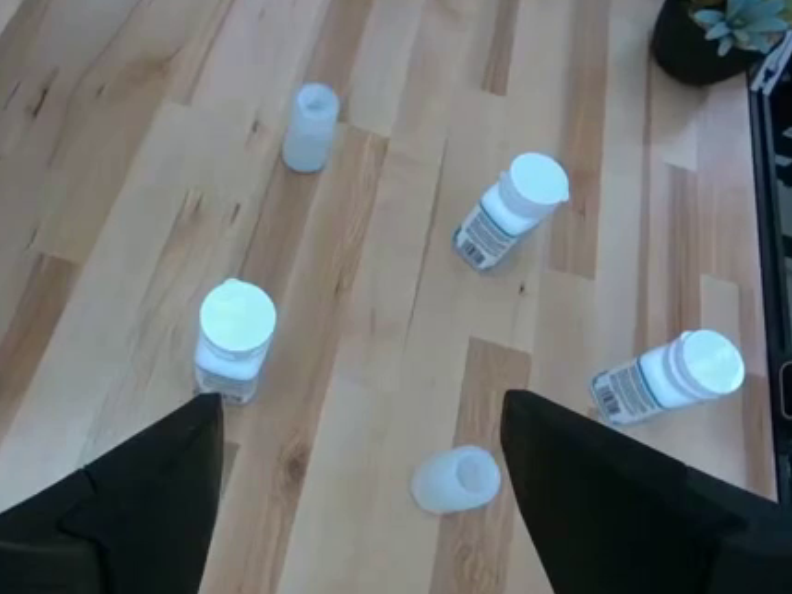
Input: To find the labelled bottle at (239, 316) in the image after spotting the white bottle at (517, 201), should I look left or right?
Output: Left
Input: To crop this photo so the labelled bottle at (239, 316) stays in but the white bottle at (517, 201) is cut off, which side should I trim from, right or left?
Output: Right
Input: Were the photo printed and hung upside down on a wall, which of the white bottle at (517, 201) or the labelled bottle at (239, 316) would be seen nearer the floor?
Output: The white bottle
